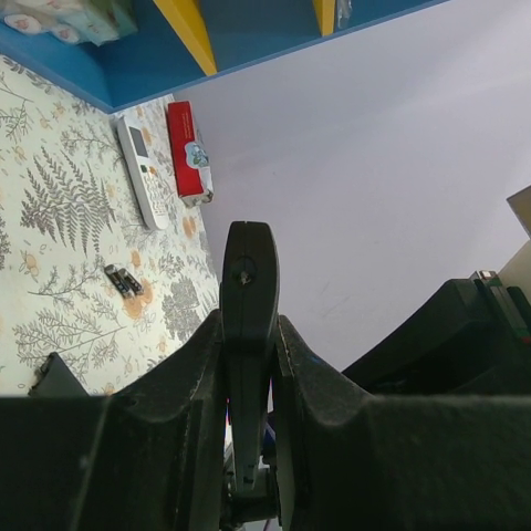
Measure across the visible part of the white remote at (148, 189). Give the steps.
Real size ≈ 14.2 cm
Opposite edges: (125, 118), (161, 230)
Size in pixels = √((161 − 125)² + (230 − 118)²) = 118 px
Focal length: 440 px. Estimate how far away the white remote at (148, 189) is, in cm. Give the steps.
Depth = focal length × real size / size in pixels = 440 × 14.2 / 118 = 52.9 cm
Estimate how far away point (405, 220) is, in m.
0.814
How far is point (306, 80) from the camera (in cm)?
85.9
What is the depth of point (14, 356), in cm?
27.8
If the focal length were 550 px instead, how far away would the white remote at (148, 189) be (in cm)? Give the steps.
Depth = focal length × real size / size in pixels = 550 × 14.2 / 118 = 66.2 cm
